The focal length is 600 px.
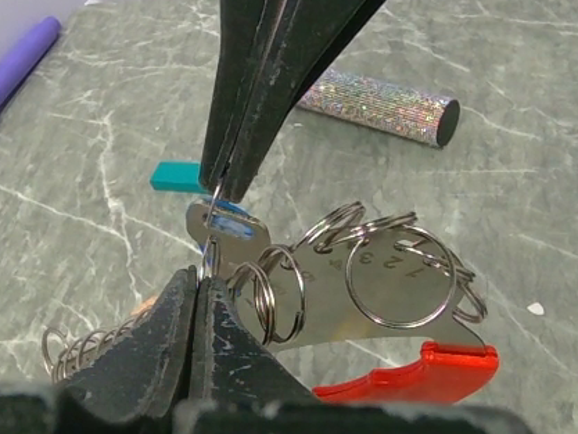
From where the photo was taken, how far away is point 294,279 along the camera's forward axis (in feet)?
0.482

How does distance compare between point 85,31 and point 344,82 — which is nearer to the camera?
point 344,82

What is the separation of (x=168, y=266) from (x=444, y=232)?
0.708ft

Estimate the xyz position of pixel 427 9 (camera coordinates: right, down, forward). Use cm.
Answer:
(13.9, -21.2, 62.4)

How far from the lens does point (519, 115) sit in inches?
19.57

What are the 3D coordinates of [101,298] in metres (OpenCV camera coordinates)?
(-0.155, 0.067, 0.480)

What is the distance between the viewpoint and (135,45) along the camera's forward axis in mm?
737

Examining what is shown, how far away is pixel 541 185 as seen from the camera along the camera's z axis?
1.470 feet

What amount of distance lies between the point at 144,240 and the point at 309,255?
388mm

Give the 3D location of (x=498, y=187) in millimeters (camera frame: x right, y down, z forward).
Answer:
(152, -21, 456)

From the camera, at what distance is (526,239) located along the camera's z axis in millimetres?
423

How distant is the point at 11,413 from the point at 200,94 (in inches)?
24.32

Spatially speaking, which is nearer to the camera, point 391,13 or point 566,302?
point 566,302

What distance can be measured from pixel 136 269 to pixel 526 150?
0.320m

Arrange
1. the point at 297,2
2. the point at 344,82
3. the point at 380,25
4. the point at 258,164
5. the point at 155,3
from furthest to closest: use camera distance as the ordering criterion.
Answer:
the point at 155,3
the point at 380,25
the point at 344,82
the point at 258,164
the point at 297,2

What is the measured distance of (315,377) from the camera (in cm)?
39.2

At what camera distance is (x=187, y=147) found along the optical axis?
0.579 meters

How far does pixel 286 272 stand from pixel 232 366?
6.0cm

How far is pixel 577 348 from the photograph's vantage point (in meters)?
0.367

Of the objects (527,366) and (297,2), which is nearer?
(297,2)

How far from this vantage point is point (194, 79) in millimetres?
650

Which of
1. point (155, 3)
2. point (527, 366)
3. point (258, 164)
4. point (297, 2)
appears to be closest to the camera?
point (297, 2)
